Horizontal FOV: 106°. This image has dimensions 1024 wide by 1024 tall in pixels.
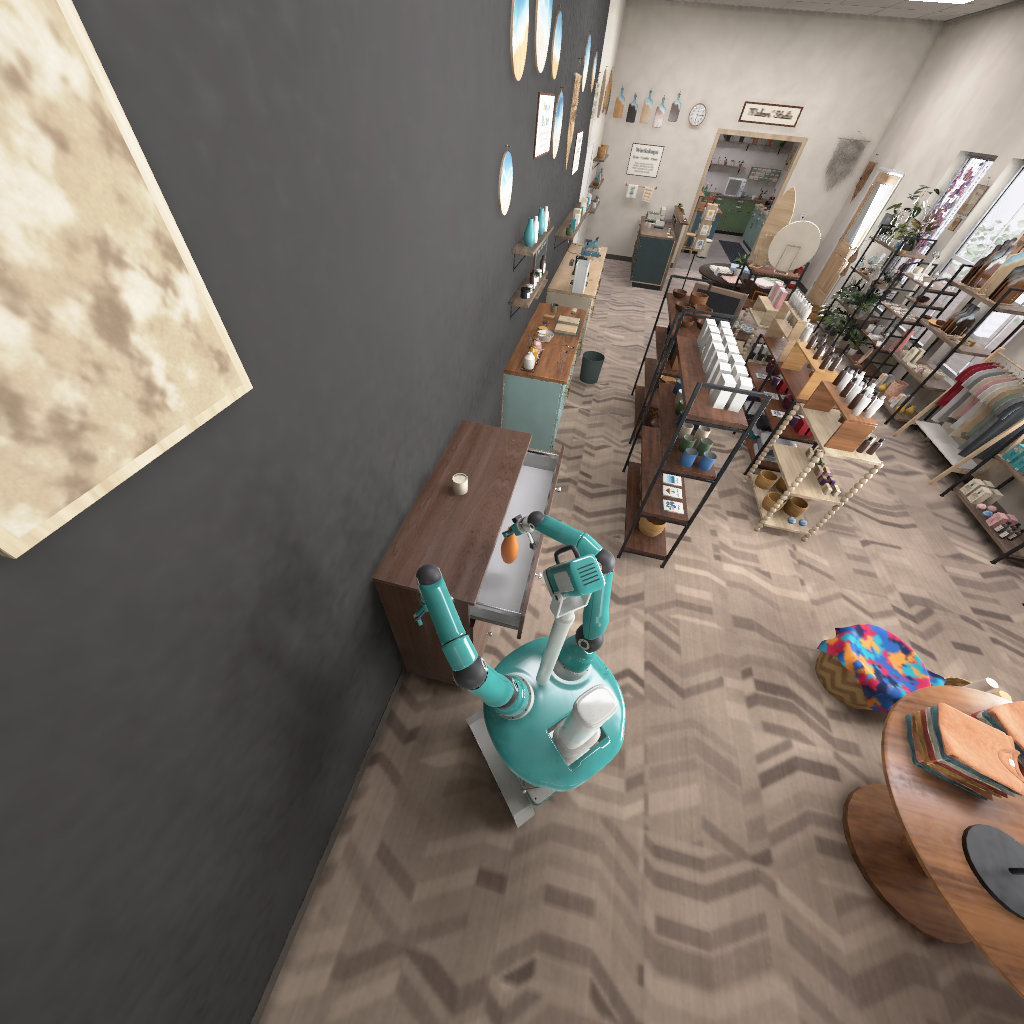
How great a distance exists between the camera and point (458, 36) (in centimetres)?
135.1

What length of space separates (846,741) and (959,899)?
1.11m

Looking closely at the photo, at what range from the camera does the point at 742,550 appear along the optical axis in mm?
3280

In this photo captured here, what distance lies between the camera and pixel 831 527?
3.54 meters

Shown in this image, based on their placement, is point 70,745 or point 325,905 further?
point 325,905

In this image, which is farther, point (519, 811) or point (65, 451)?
point (519, 811)

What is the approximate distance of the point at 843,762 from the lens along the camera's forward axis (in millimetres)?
2241

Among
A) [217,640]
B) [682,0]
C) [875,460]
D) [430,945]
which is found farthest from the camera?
[682,0]

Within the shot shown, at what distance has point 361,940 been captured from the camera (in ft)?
5.41

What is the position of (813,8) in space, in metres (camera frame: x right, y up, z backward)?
(4.694, 7.839, -5.980)

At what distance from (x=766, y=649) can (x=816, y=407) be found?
2.01 meters

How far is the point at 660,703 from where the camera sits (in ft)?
7.85

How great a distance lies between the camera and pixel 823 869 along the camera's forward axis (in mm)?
1913

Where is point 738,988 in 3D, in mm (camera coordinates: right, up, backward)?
(963, -2026, -1633)

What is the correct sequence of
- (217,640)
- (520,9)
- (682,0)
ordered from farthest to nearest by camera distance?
(682,0) → (520,9) → (217,640)

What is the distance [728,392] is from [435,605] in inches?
78.37

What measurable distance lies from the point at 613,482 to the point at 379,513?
268.6 cm

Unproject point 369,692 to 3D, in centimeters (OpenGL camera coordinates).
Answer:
(-70.0, -88.7, -188.7)

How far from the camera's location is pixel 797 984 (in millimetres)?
1652

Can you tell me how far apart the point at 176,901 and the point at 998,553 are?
5.82m

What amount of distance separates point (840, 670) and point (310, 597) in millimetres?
2990

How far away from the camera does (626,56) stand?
6.88 metres
